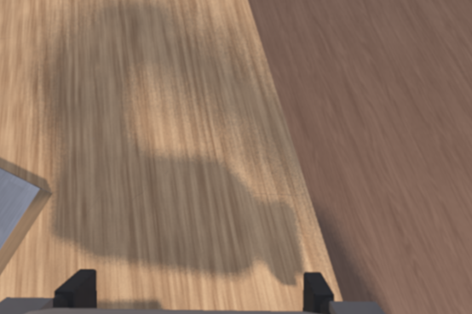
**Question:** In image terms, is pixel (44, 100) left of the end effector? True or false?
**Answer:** True

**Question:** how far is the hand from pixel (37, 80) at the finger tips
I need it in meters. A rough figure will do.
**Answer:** Roughly 0.20 m.

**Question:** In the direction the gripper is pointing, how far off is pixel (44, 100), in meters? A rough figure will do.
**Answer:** Something like 0.10 m.

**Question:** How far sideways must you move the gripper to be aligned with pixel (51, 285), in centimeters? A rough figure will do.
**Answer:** I'd say 9 cm left.

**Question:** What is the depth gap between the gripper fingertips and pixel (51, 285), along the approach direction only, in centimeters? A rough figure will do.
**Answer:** 4 cm.

